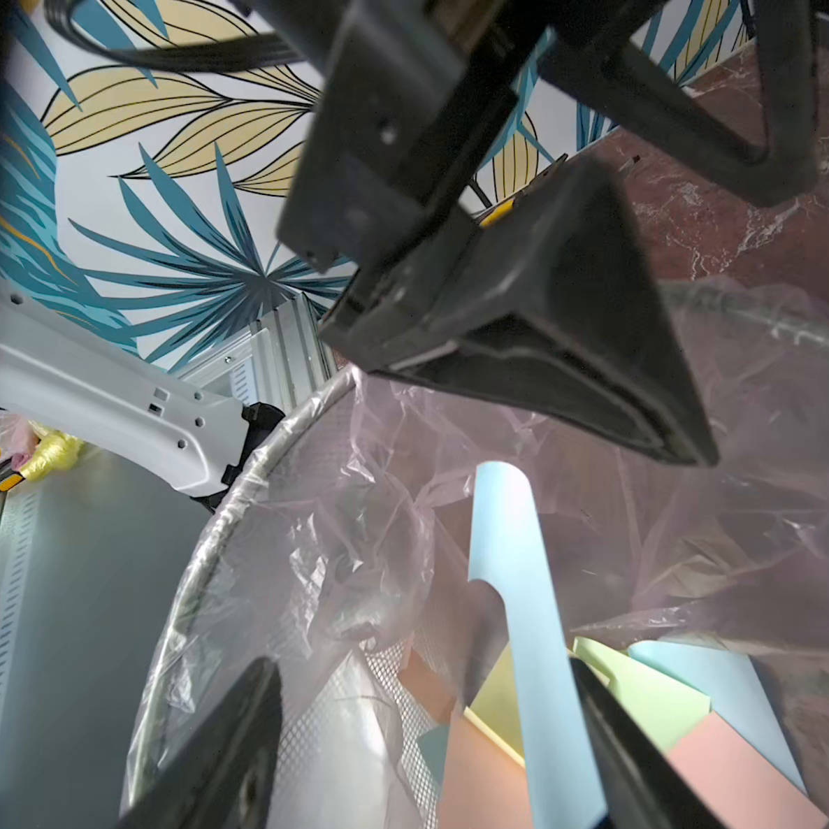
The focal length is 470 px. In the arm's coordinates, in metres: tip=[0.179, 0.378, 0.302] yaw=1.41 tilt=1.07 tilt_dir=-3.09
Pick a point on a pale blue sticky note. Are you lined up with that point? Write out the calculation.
Pale blue sticky note: pixel (547, 741)
Spot straight below the gripper: (566, 717)
Gap right in the image ~ 0.025 m (measured in the arm's xy plane; from this camera angle, the point appears left of the landing spot)
Gap up in the image ~ -0.010 m
Image right, in the arm's axes = (cos(yaw), sin(yaw)) = (cos(1.41), sin(1.41)) = (0.160, 0.987)
Image up, in the arm's axes = (-sin(yaw), cos(yaw)) = (-0.987, 0.160)
Move = gap right * image right + gap up * image up = 0.025 * (0.160, 0.987) + (-0.010) * (-0.987, 0.160) = (0.014, 0.023) m
Goal = tip + move = (0.179, 0.378) + (0.014, 0.023) = (0.193, 0.401) m
Length of the move = sqrt(0.014**2 + 0.023**2) = 0.027 m
Lined up (within 0.02 m)? 0.027 >= 0.02, so no
